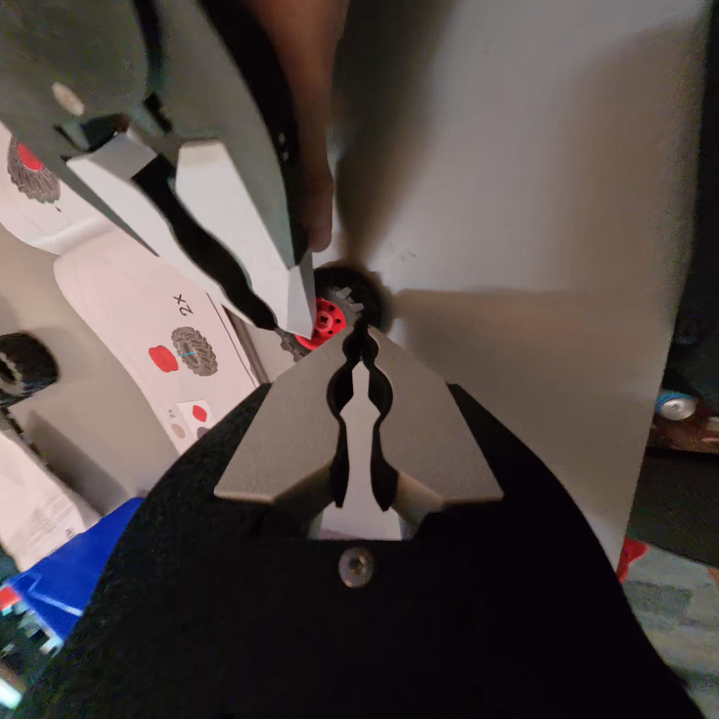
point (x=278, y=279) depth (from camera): 11.2 cm.
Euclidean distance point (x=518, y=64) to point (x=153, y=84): 12.8 cm.
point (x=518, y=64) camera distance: 11.5 cm.
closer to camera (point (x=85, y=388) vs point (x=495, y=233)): Point (x=495, y=233).
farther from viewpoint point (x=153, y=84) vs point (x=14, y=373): Point (x=14, y=373).
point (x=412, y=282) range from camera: 15.9 cm.
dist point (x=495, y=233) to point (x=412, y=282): 4.4 cm.
